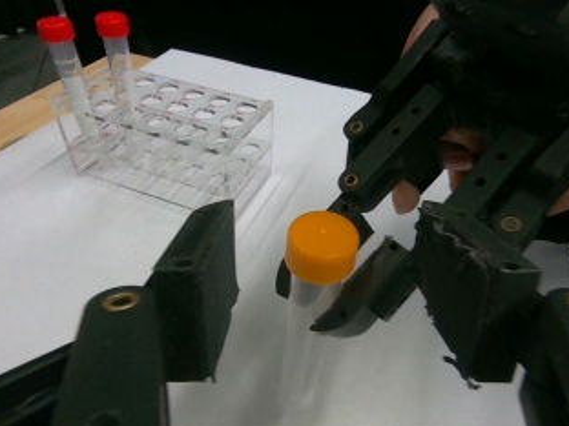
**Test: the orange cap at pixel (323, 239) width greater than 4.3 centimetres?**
no

